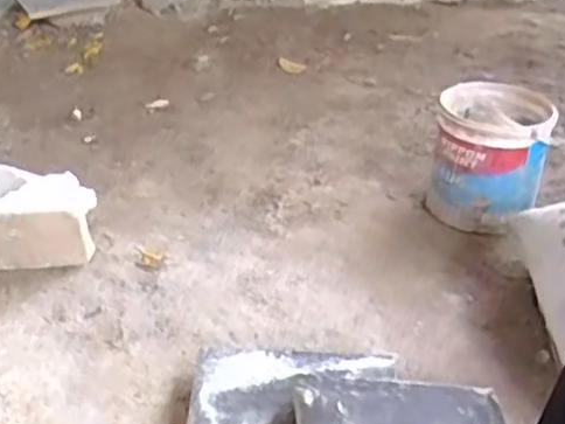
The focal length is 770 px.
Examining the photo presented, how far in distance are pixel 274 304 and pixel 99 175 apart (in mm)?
452

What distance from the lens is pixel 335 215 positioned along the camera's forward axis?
4.174ft

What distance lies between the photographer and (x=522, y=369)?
3.224ft

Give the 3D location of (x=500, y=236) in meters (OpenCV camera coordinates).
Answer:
(0.345, 0.039, 1.233)

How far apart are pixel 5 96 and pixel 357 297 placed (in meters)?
0.930

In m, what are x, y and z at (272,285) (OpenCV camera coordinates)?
(-0.014, 0.106, 1.116)

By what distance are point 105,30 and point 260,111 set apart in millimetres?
515

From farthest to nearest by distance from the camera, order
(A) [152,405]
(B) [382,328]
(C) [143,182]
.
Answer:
(C) [143,182], (B) [382,328], (A) [152,405]

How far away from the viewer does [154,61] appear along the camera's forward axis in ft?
6.092

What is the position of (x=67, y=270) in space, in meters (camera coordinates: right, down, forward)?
(-0.314, 0.085, 1.120)

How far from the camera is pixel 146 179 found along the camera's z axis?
136.7cm

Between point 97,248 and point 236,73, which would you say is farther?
point 236,73

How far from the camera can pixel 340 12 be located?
1.934 meters

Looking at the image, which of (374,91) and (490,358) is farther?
(374,91)

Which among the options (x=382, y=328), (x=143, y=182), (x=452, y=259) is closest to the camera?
(x=382, y=328)

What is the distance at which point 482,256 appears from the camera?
3.937ft

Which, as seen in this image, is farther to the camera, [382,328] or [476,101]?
[476,101]

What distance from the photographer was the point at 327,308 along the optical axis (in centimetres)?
108.8

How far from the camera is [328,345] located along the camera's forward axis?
1.043 meters

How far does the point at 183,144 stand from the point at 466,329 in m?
0.662

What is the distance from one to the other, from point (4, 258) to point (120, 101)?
1.981 ft

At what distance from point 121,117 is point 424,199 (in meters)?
0.633

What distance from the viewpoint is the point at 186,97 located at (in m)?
1.613
